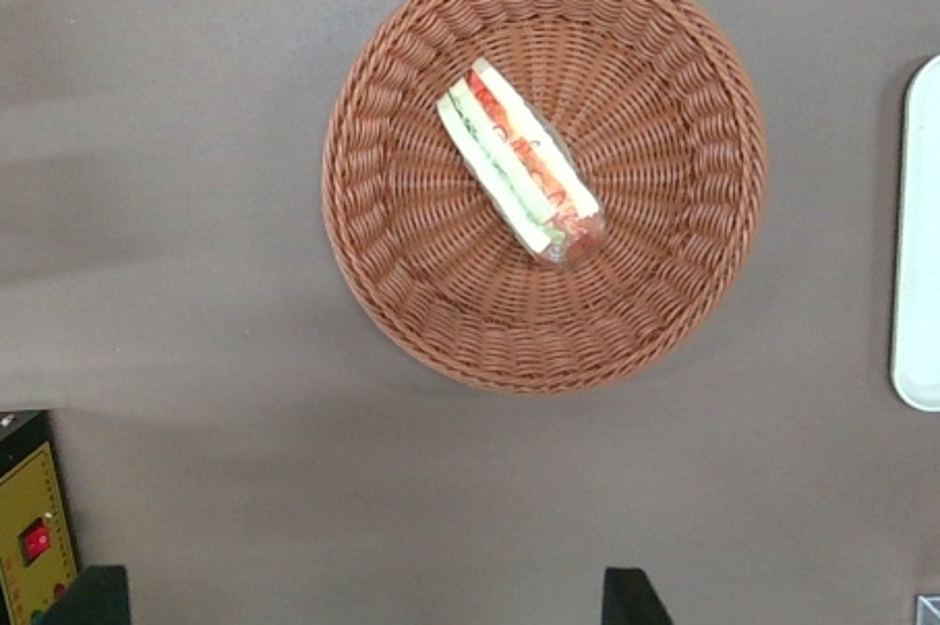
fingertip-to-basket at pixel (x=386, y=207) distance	0.439 meters
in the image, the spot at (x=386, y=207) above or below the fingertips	above
